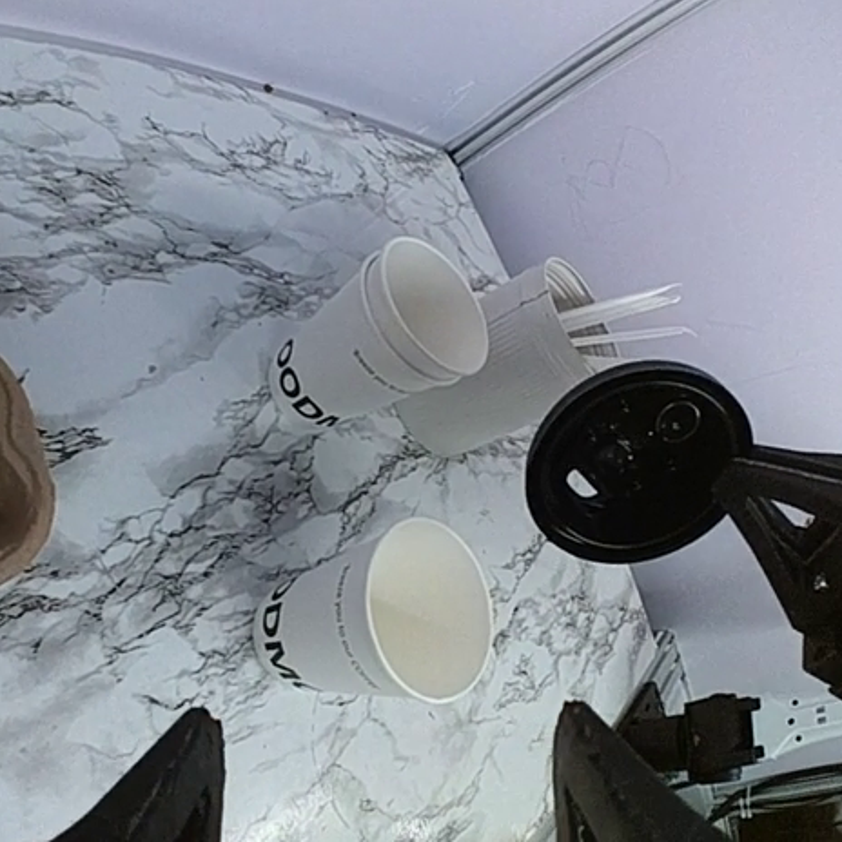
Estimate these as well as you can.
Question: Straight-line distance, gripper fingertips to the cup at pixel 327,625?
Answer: 17.8 cm.

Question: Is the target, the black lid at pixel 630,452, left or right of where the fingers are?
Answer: The black lid at pixel 630,452? right.

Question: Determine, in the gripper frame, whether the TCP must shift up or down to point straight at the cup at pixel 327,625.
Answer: The gripper should go down.

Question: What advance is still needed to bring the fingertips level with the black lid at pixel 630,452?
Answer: Approximately 13.4 cm.

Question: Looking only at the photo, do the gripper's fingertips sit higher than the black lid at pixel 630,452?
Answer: No.

